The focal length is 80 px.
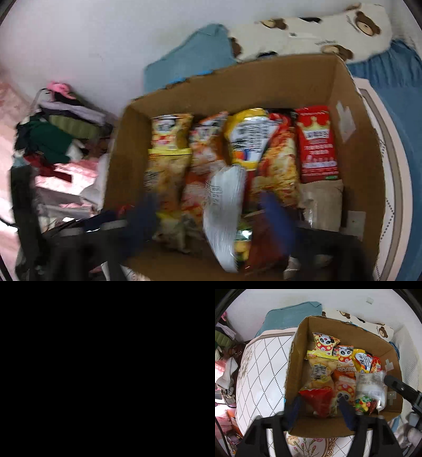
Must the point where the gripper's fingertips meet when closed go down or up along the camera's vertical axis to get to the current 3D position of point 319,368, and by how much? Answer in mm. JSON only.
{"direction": "up", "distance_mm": 53}

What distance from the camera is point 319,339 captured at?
19.6 centimetres

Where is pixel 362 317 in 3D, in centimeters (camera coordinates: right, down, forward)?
(54.7, -73.6, 65.4)

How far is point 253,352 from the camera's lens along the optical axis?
8.83 inches

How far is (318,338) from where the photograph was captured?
0.643ft

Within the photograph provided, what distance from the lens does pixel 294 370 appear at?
141 millimetres

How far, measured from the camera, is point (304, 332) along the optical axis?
173 mm

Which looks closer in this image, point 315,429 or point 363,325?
point 315,429

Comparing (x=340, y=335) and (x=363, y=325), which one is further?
(x=363, y=325)

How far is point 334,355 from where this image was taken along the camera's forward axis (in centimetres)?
22.8

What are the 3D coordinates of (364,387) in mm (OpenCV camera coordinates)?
(112, 27, 169)

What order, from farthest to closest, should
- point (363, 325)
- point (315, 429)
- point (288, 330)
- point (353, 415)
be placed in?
point (363, 325), point (288, 330), point (315, 429), point (353, 415)

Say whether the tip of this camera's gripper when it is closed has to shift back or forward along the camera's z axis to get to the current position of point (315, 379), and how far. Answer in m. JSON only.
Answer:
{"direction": "forward", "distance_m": 0.042}

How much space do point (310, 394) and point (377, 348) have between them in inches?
10.99

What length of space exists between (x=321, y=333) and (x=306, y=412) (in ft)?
0.714

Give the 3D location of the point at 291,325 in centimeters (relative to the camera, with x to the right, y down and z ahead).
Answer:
(-27.5, -52.7, 64.9)

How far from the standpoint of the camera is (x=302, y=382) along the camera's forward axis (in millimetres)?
199

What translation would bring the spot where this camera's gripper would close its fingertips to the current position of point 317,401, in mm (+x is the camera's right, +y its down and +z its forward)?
(-2, 18, 36)

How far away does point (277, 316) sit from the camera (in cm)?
61.9

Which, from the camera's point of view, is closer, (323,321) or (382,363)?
(323,321)

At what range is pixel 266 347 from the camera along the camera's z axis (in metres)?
0.225

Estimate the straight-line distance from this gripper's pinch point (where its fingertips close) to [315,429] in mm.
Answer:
60

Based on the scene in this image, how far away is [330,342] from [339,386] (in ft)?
0.394

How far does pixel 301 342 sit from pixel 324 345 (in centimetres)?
6.5

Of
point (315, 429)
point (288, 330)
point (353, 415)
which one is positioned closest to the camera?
point (353, 415)

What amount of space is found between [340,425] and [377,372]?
0.494ft
